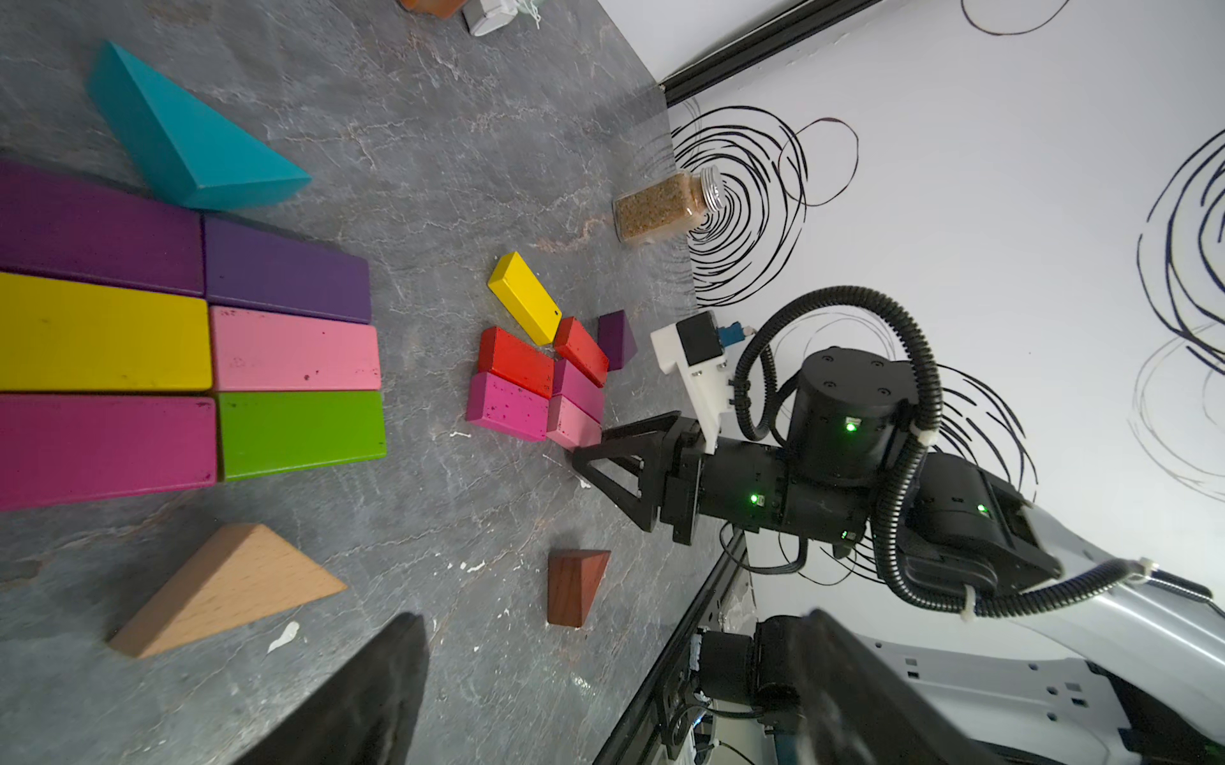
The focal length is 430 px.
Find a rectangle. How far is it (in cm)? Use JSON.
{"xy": [199, 345], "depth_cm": 14.6}
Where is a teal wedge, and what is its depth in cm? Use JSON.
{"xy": [186, 145], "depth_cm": 13.9}
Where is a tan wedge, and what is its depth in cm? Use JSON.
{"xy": [224, 588], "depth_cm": 13.2}
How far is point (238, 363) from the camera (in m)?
0.155
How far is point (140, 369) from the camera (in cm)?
13.4
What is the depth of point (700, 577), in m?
0.560
